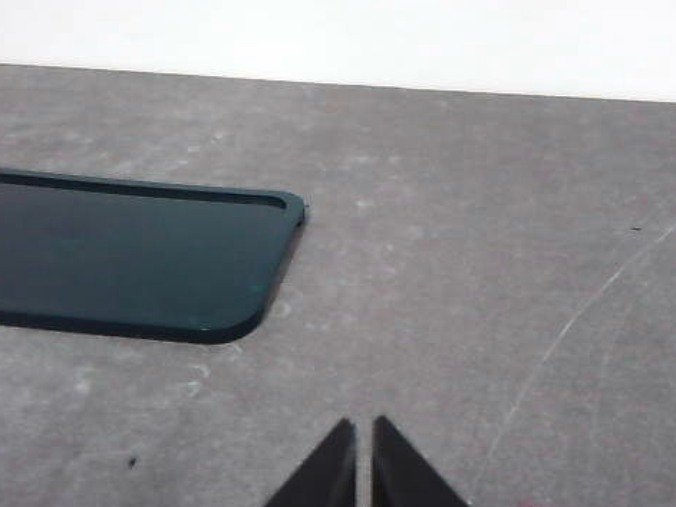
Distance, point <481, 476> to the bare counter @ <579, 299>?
0.146 m
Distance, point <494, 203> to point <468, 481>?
0.256 m
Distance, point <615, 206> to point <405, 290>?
0.193 m
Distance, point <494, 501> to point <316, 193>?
0.283 m
